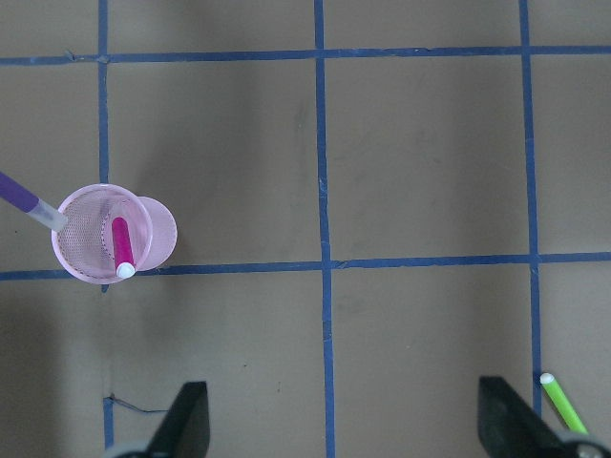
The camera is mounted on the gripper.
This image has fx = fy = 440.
For this image, determine the depth of the spot at [91, 407]. Give it in mm. Roughly is fine. Leave out the unit.
=> 494
For this image, determine the depth of the spot at [306, 287]. Give it in mm. Roughly is fine. Leave out the unit.
=> 501
For this image, determine the depth of the spot at [455, 102]. Give it in mm. Roughly is fine. Leave out the unit.
=> 508
For this image, determine the depth of the spot at [499, 175]. Give it in mm. Roughly is fine. Leave out the unit.
=> 508
For this image, determine the depth of the spot at [568, 364]. Give it in mm. Roughly is fine. Leave out the unit.
=> 507
